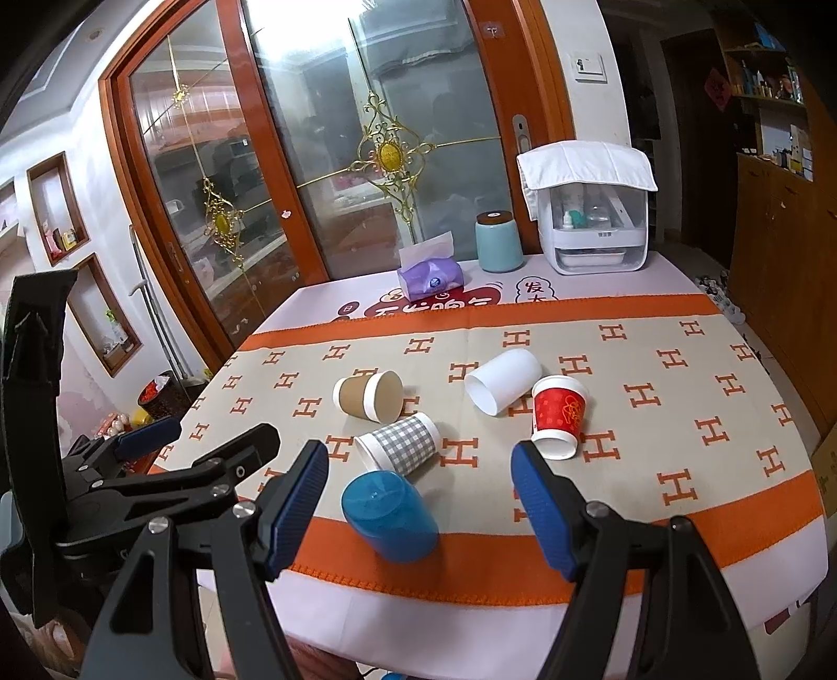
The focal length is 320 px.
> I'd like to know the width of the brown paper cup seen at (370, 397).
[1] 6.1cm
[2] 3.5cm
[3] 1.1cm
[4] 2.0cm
[1] 6.1cm
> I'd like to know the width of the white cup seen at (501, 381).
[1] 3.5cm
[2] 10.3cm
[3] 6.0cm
[3] 6.0cm
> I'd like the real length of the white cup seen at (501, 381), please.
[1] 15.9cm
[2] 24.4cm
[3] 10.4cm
[3] 10.4cm
